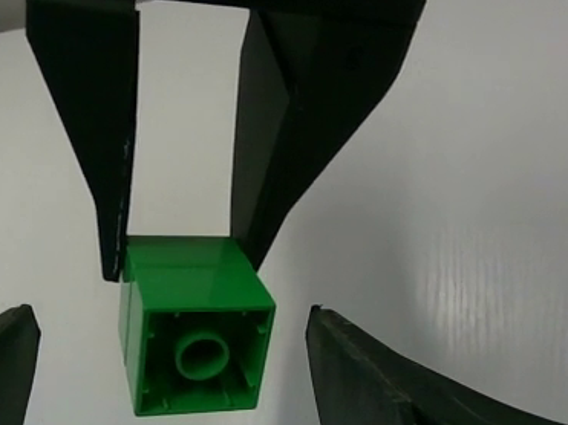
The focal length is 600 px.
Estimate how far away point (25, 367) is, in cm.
14.2
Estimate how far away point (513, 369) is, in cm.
25.6
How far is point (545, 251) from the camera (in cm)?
27.4
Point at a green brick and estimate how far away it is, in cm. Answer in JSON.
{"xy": [196, 308], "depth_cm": 13.6}
